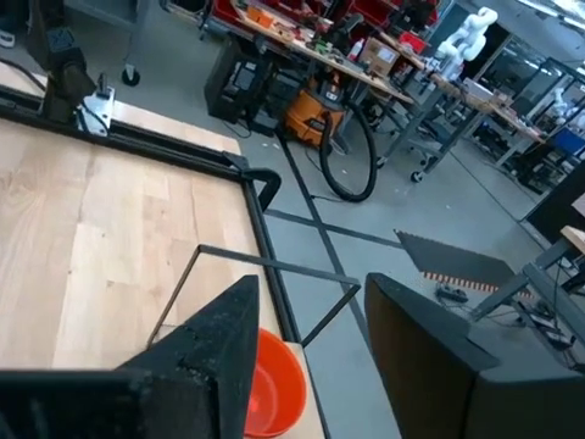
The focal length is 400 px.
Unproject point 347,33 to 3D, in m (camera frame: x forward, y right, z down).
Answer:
(3.217, 0.446, -1.509)

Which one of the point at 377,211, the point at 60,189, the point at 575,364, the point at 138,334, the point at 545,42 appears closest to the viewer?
the point at 138,334

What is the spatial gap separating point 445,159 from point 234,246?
4.89 meters

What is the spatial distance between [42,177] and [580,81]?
600.2cm

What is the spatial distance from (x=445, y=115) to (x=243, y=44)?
2.35m

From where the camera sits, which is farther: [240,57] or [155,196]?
[240,57]

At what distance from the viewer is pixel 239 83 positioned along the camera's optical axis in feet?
8.94

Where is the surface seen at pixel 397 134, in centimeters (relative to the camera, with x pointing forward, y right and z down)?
(402.2, 105.5, -85.2)

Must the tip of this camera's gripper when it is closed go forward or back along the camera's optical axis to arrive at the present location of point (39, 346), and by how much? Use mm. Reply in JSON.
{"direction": "forward", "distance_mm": 293}

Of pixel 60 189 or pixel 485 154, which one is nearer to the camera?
pixel 60 189

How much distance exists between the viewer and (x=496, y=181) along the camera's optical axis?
17.322 feet

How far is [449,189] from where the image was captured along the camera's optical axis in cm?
422.5

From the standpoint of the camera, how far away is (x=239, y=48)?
268.3 cm

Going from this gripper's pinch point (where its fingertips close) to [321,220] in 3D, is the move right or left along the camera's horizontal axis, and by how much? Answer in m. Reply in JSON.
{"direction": "right", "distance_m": 0.173}

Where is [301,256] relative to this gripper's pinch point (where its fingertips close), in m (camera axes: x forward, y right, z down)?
(2.033, 0.042, 0.183)

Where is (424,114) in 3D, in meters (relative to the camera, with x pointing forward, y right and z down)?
(3.439, 1.131, -0.905)

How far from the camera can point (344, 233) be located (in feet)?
8.30

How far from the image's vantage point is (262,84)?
2772mm

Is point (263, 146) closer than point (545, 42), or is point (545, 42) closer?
point (263, 146)

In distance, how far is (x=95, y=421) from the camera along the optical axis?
0.04 metres

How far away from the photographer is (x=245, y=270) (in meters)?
0.65

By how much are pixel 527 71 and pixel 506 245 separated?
105.01 inches

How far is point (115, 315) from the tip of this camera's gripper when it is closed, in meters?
0.44

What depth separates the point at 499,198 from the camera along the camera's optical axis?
488.3 centimetres

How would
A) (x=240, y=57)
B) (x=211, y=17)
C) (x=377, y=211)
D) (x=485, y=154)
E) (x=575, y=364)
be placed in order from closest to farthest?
(x=575, y=364) → (x=240, y=57) → (x=377, y=211) → (x=211, y=17) → (x=485, y=154)

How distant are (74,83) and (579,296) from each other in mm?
3016

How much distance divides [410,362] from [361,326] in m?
2.03
